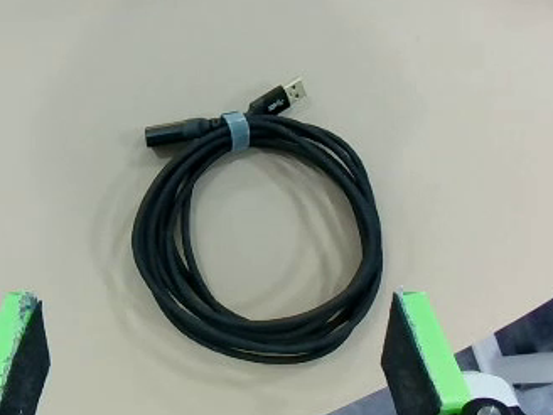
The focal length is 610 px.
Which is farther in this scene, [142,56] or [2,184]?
[142,56]

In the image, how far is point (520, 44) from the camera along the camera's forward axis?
405 mm

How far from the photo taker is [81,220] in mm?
319

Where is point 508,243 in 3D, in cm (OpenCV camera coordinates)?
(14.5, 2.4, 36.4)

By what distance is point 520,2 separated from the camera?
41.5cm

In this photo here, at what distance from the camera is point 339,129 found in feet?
1.184

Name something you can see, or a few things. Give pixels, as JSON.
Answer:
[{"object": "cables", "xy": [255, 336]}, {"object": "grey bands", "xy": [233, 134]}]

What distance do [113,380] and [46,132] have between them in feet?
0.470

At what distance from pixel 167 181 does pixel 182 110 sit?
1.99 inches

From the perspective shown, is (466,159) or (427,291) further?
(466,159)

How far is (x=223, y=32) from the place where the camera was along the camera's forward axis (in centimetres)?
36.3

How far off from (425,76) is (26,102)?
249 mm

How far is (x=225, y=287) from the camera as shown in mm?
325

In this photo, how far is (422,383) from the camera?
0.113 meters

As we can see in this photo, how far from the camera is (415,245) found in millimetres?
352

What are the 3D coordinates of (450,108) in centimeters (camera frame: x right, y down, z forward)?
(11.3, -6.1, 38.0)

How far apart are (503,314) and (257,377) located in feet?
0.505

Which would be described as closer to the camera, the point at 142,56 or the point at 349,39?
the point at 142,56
